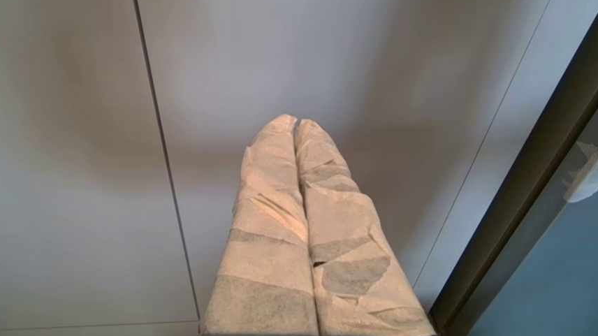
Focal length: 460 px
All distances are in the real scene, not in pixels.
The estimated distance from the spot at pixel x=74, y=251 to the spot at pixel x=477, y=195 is 681 mm.
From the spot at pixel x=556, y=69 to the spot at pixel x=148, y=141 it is 538 mm.
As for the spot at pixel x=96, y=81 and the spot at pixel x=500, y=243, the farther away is the spot at pixel x=500, y=243.
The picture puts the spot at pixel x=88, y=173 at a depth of 606 mm.
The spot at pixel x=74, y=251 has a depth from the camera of 727 mm.
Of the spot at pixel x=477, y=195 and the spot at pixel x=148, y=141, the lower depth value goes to the spot at pixel x=148, y=141.
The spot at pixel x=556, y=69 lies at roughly 616 mm from the camera.
